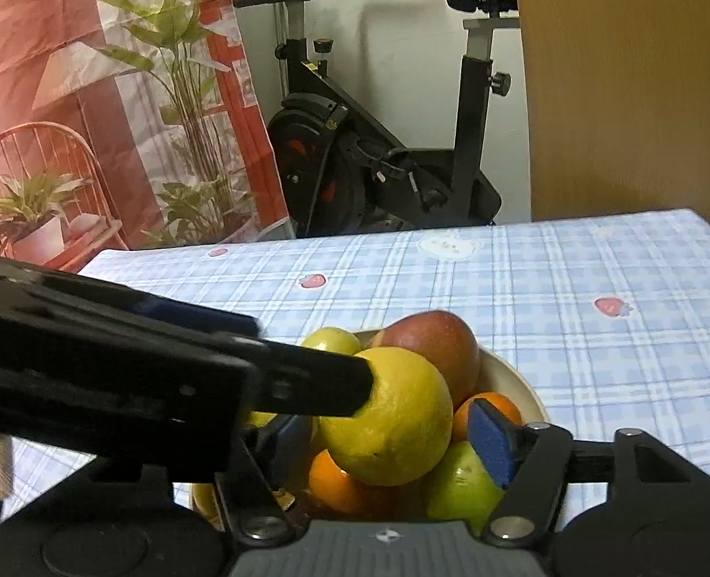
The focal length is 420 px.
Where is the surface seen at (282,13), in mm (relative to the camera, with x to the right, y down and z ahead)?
(-294, -1053, 1345)

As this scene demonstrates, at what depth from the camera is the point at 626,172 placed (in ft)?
1.367

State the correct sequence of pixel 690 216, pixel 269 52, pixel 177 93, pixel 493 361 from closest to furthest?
1. pixel 493 361
2. pixel 690 216
3. pixel 177 93
4. pixel 269 52

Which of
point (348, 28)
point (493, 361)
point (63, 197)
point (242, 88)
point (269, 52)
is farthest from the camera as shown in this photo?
point (269, 52)

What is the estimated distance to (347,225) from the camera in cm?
134.2

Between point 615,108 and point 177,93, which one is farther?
point 177,93

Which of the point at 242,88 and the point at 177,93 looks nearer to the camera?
the point at 177,93

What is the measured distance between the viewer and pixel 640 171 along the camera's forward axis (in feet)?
1.315

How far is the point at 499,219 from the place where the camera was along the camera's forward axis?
1.249m

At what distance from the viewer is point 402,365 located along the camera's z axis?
140mm

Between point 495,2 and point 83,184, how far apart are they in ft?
3.239

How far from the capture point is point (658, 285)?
287mm

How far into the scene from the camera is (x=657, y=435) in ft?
0.605

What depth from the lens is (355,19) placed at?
120.3cm

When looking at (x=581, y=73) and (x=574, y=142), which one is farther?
(x=574, y=142)

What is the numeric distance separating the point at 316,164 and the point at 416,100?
384mm

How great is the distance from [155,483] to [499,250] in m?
0.370

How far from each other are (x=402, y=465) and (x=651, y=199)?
1.545ft

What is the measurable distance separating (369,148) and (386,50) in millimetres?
548

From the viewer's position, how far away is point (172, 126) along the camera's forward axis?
0.975 meters

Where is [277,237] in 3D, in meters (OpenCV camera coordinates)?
(-0.250, -0.164, 1.338)

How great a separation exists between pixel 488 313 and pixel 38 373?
11.76 inches

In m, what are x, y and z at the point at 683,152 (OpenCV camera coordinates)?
(0.366, -0.159, 0.348)
